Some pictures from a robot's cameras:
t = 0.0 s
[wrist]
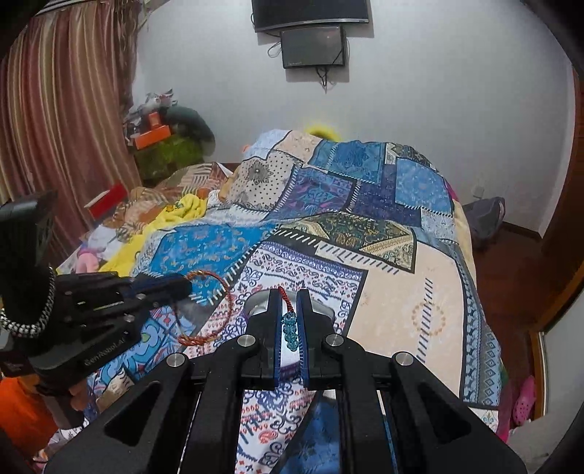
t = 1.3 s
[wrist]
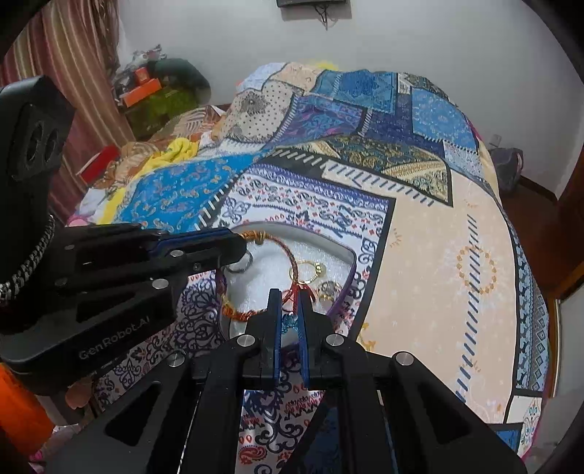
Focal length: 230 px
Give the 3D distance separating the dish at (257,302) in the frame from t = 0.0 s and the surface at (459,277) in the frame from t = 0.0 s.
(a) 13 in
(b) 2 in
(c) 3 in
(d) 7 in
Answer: (a)
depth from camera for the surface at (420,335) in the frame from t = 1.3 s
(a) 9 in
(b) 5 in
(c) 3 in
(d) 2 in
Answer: (b)
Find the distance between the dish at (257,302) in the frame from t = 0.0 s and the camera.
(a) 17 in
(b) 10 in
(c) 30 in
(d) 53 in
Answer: (b)
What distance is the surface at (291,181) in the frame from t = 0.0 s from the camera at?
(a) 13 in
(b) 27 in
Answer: (b)
